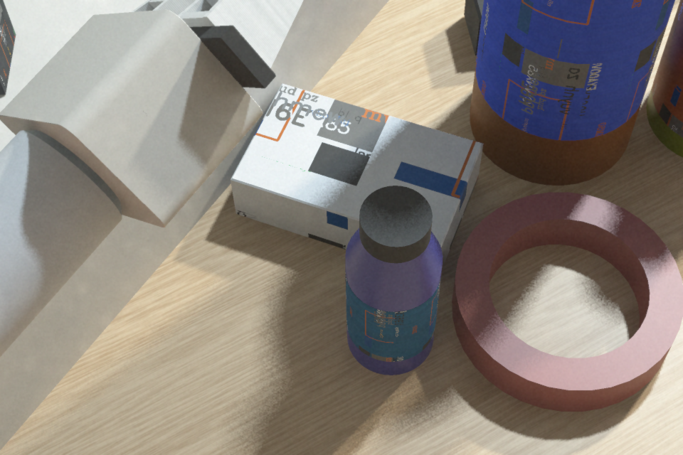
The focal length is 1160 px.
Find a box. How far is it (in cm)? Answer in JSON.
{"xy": [345, 162], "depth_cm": 58.4}
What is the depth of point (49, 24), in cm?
67.6
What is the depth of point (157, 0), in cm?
39.1
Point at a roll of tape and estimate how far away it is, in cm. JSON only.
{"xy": [597, 237], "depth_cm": 57.9}
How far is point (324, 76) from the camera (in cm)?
65.6
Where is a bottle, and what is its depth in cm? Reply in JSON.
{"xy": [393, 281], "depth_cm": 48.8}
